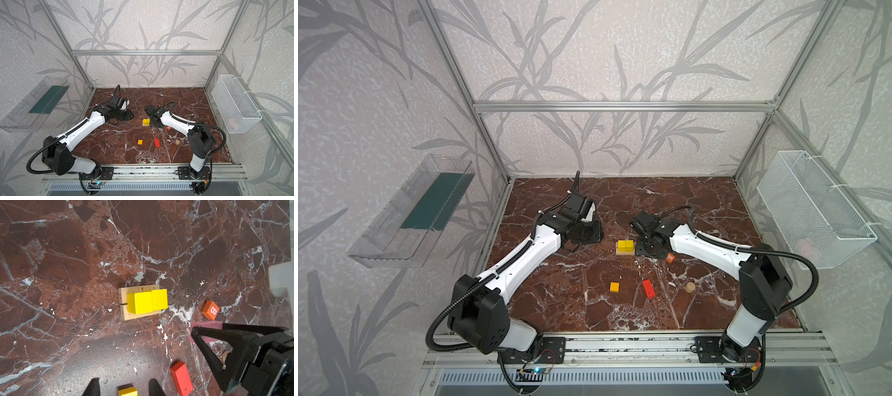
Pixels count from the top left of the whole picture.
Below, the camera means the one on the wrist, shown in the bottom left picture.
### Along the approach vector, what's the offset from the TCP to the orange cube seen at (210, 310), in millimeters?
224 millimeters along the approach axis.

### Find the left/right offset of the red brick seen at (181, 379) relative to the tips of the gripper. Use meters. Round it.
0.11 meters right.

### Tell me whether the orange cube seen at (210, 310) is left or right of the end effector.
Right, judging by the image.

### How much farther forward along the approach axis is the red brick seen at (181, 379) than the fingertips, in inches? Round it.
Roughly 6 inches.

